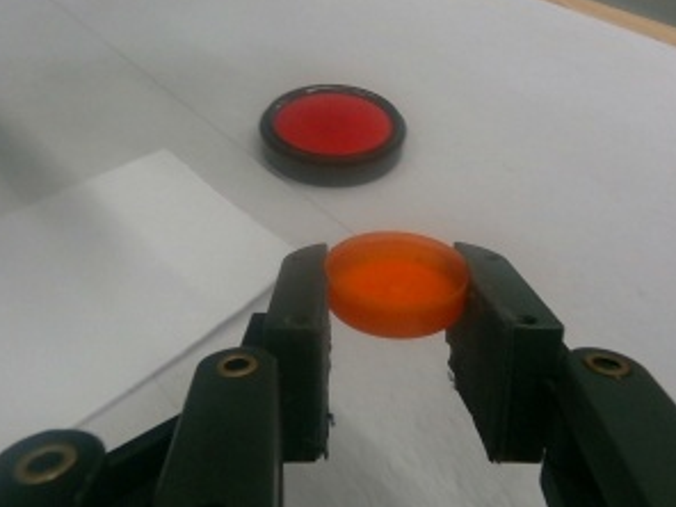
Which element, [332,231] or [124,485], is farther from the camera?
[332,231]

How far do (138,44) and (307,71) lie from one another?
0.109 metres

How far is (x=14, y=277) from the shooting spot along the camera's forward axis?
17.9cm

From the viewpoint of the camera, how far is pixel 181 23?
0.330m

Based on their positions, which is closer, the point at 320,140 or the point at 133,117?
the point at 320,140

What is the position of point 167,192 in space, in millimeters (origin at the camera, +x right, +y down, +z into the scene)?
(-73, -26, 213)

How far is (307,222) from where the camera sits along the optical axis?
0.203 metres

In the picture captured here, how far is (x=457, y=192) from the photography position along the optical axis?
220 mm

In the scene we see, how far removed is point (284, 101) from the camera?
0.799 ft

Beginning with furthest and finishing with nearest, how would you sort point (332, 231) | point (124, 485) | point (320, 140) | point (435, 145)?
point (435, 145), point (320, 140), point (332, 231), point (124, 485)

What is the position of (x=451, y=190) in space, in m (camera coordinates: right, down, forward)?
(0.050, -0.028, 0.221)

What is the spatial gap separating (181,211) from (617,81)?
0.267 m

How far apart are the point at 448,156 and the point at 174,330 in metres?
0.149

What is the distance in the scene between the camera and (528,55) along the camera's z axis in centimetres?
31.7

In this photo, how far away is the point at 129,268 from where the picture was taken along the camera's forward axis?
18.3cm

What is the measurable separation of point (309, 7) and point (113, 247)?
25.1 cm

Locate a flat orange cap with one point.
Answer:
(400, 284)

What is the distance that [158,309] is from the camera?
0.171 m
